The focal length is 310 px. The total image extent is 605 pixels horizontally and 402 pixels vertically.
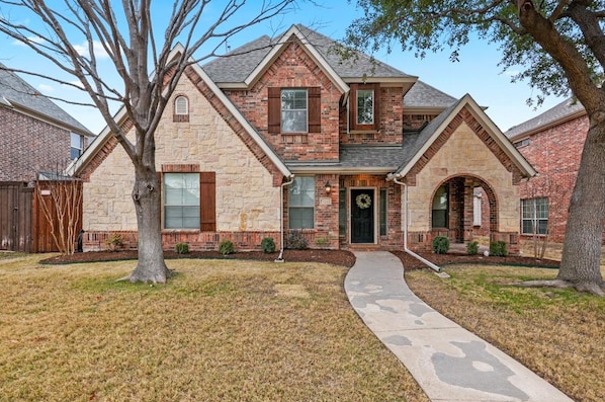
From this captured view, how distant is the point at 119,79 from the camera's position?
23.7 feet

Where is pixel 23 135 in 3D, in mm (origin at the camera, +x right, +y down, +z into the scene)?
(-13526, -3191, 14865)

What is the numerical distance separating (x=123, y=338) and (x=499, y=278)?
305 inches

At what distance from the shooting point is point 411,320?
472cm

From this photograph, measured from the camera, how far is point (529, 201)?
58.6 feet

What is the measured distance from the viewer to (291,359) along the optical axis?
3.43 meters

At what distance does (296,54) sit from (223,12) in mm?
4852

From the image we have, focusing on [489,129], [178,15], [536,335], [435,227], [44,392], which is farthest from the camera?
[435,227]

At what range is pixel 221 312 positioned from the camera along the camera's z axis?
4.94 metres

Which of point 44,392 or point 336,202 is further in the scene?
point 336,202

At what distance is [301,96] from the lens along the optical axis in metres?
11.6

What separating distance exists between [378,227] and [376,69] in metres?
6.43

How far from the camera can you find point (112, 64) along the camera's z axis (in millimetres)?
6886

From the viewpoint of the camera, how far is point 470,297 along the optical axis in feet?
19.4

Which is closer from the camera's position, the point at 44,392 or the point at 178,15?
the point at 44,392

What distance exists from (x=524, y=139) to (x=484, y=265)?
14781 mm

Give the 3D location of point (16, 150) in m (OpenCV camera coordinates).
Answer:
(-13.49, -2.39, 14.45)

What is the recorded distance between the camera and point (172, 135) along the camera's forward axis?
10407 mm

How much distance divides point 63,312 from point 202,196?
19.3 feet

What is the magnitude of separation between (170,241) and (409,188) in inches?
329

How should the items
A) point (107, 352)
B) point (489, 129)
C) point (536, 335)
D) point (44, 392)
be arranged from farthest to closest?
point (489, 129), point (536, 335), point (107, 352), point (44, 392)

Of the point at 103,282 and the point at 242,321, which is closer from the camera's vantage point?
the point at 242,321

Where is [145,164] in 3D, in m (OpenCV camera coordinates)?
(-3.42, -0.79, 6.68)
